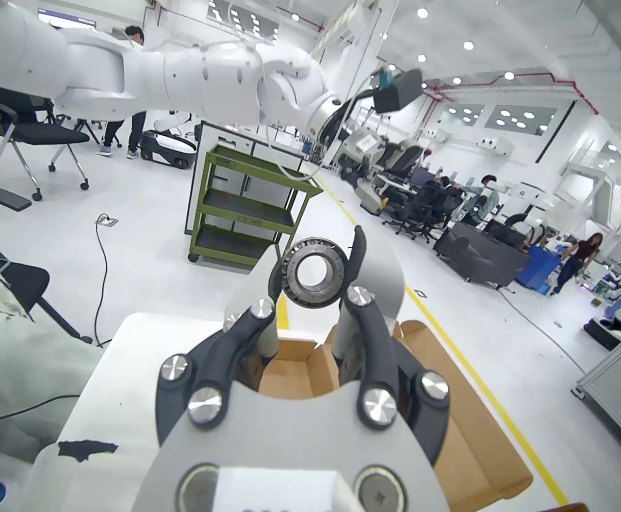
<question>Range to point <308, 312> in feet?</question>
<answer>5.0 feet</answer>
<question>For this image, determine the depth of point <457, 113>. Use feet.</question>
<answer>19.0 feet</answer>
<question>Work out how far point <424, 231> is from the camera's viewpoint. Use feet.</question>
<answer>11.4 feet</answer>
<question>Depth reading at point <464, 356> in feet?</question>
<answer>5.3 feet</answer>
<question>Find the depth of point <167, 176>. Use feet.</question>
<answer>8.3 feet</answer>
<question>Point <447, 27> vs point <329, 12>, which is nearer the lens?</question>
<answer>point <447, 27></answer>
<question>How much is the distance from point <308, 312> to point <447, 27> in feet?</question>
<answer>19.5 feet</answer>
